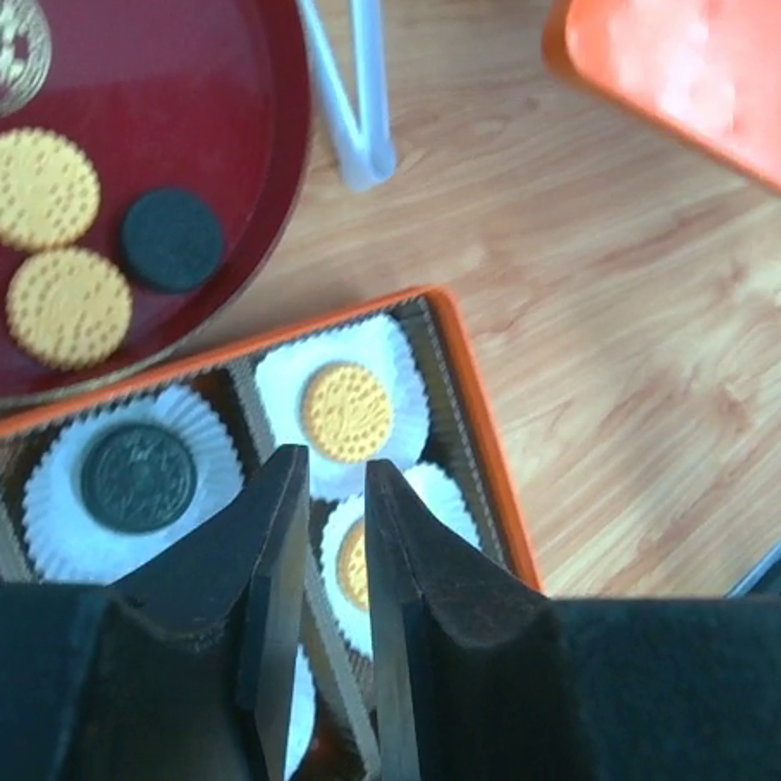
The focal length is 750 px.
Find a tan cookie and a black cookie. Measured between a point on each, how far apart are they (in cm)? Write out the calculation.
Tan cookie: at (346, 398), depth ≈ 36.0 cm
Black cookie: at (169, 226), depth ≈ 31.9 cm
Difference in the image plane ≈ 10.7 cm
Depth difference = 36.0 − 31.9 = 4.1 cm
Total distance = √(difference in the image plane² + depth difference²) = √(10.7² + 4.1²) = 11.5 cm
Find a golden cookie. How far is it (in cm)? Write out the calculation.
Pixel: (31, 186)
Edges: (32, 129), (32, 250)
Span in pixels = 250 − 129 = 121 px
Actual span ≈ 4.9 cm
Depth = focal length × actual span / span in pixels = 750 × 4.9 / 121 = 30.4 cm
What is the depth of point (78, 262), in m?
0.300
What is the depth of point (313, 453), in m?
0.352
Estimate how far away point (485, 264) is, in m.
0.435
